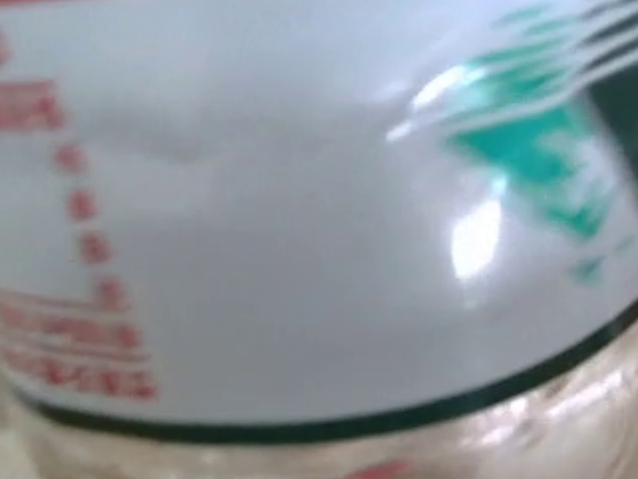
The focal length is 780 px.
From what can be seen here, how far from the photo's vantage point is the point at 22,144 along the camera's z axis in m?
0.057

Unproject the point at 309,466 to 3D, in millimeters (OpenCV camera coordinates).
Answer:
(-1, 18, 61)

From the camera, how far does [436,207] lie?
0.184ft

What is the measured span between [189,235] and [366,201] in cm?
1.3

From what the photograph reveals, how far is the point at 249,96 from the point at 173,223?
0.42 inches

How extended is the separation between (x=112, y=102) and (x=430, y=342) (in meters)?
0.029

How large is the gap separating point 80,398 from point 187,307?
0.014 m

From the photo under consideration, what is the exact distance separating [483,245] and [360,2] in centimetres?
2.0

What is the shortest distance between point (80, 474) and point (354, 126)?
0.039 meters

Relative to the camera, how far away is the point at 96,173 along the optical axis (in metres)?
0.056

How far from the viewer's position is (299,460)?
0.061m

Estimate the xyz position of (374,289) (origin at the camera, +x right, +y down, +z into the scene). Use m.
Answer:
(0.004, 0.004, 0.057)

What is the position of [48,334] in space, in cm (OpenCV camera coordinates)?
(-2.1, 0.7, 6.3)

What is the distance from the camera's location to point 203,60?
0.169 feet

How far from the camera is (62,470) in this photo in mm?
70

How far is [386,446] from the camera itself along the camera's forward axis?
0.200 ft

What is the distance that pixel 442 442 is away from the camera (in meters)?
0.061

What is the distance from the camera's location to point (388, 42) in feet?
0.171
